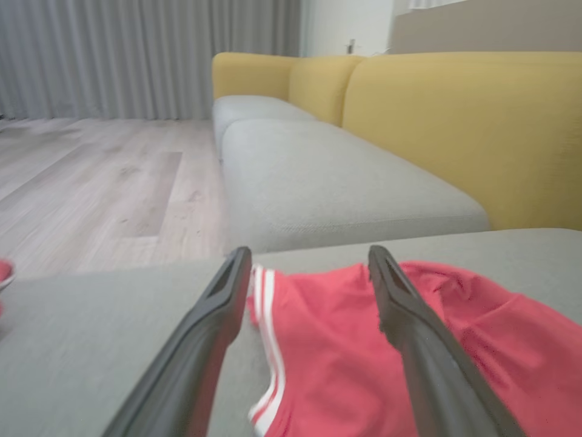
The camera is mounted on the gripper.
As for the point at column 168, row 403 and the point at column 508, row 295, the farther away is the point at column 508, row 295.
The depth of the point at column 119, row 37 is 117.0 in.
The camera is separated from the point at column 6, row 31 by 107.6 in.
